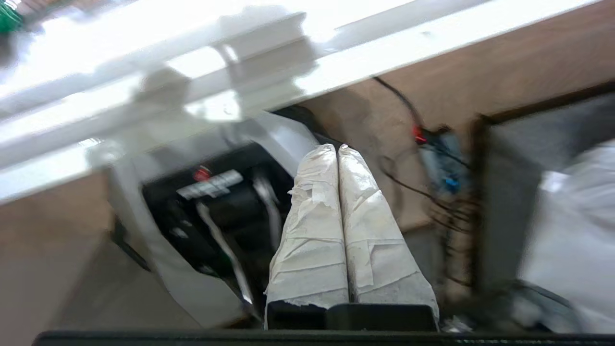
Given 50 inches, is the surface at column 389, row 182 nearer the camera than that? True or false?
True.
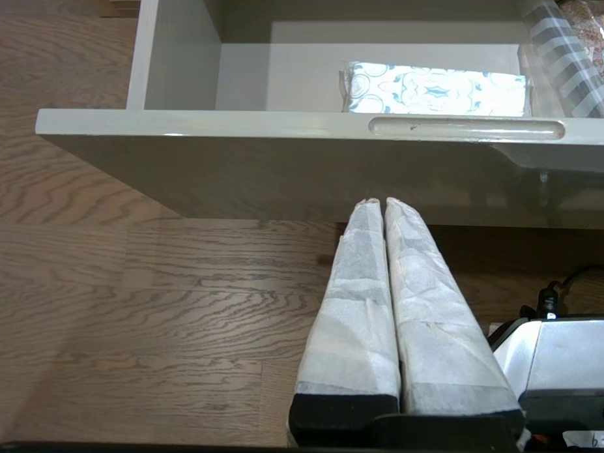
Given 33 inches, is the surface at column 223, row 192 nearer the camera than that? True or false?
True.
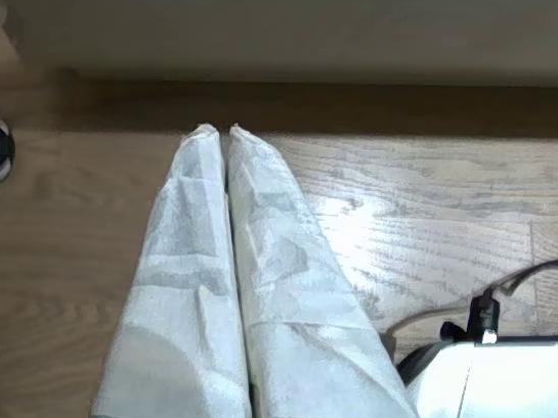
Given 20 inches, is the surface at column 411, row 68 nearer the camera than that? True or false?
False.
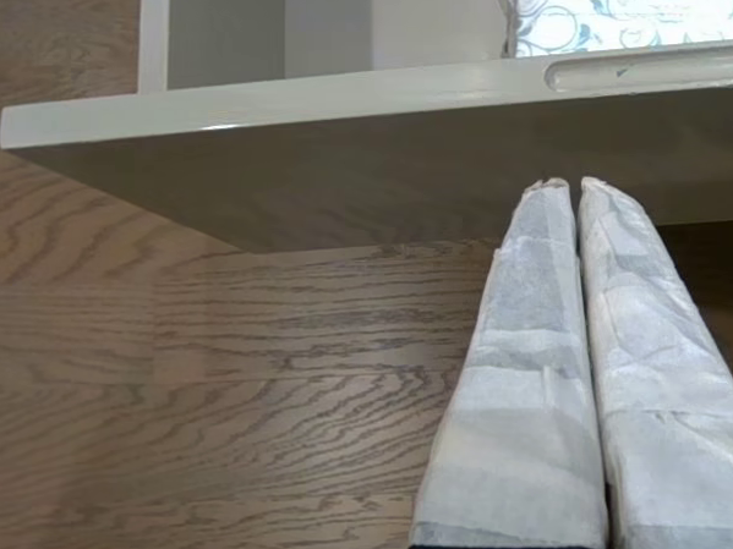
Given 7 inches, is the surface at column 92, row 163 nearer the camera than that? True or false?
False.
